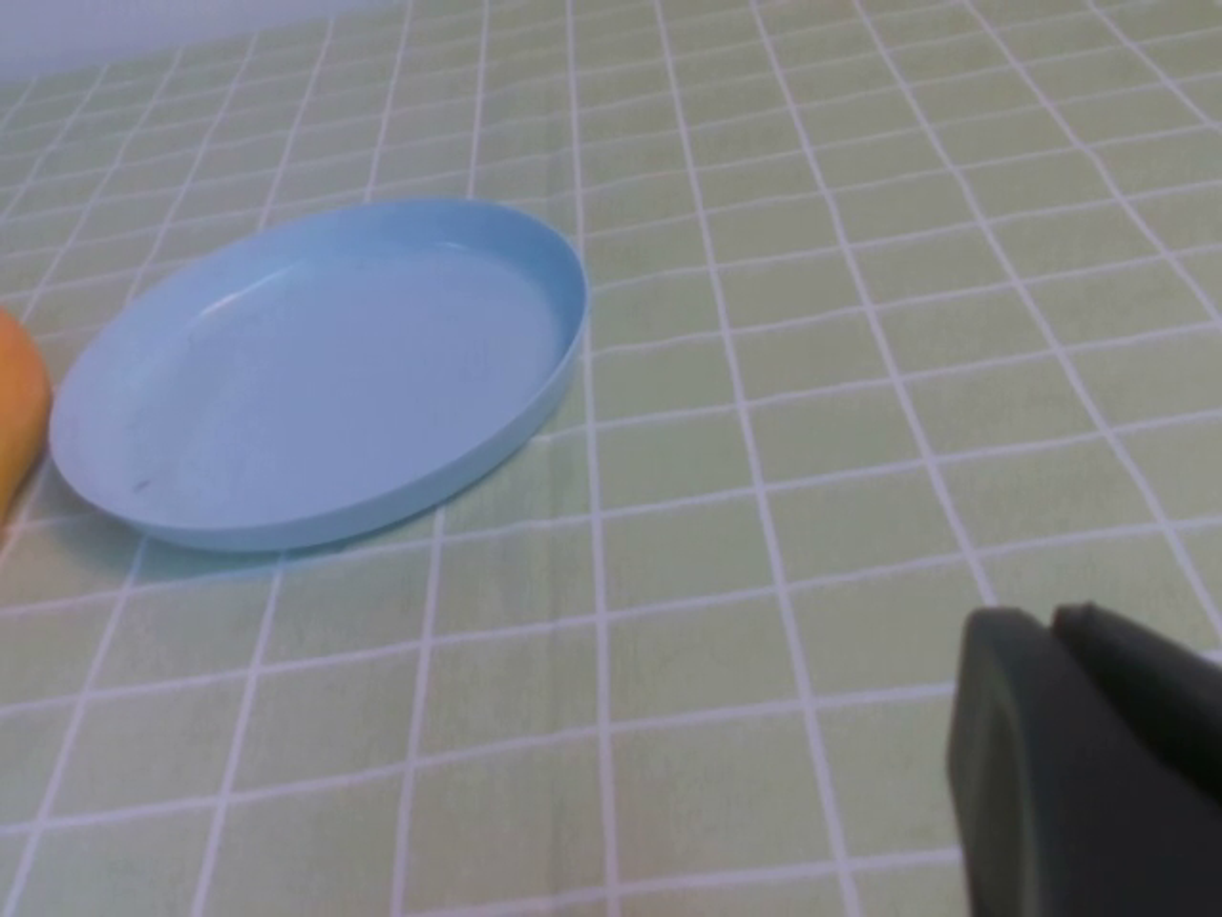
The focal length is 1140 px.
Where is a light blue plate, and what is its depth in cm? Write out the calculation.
Position in the image: (323, 363)
Edge pixels: (56, 468), (587, 291)
Span in the image = sqrt((587 - 56)^2 + (468 - 291)^2) = 560 px
True span: about 18.0 cm
Depth = focal length * true span / span in the image = 1140 * 18.0 / 560 = 36.6 cm
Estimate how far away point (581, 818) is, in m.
0.260
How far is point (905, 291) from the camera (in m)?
0.394
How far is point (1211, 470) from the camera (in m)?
0.315
